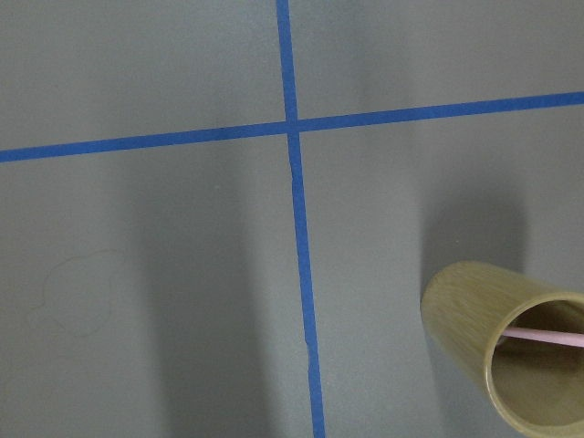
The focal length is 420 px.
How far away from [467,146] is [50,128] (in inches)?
13.83

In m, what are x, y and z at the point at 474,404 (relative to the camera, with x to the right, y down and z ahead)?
(0.153, 0.157, 0.354)

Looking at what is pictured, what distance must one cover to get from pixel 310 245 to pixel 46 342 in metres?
0.247

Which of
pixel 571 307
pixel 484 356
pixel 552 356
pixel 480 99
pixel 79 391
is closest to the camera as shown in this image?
pixel 484 356

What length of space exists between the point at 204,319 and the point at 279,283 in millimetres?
72

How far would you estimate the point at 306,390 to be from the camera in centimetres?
36.0

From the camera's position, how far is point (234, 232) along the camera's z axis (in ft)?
1.172

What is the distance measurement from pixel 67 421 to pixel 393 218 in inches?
13.20

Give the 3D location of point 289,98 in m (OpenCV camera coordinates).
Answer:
(-0.003, -0.099, 0.350)

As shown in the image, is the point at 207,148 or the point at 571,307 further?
the point at 207,148

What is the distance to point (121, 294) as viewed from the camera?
0.364 m

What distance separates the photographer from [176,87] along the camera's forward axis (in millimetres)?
354

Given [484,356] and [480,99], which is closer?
[484,356]

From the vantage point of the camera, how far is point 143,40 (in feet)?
1.160

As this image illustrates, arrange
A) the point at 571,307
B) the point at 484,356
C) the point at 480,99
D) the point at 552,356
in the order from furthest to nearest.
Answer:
the point at 480,99
the point at 552,356
the point at 571,307
the point at 484,356

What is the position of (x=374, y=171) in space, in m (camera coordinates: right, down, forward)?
(0.068, -0.039, 0.350)

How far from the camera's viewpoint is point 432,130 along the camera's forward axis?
1.136ft

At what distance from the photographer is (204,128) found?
355 mm

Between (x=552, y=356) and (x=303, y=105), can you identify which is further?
(x=303, y=105)

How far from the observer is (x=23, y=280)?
36.8 cm

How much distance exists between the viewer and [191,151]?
1.168 feet

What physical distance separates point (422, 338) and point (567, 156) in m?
0.191

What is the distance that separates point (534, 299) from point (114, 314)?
319 millimetres
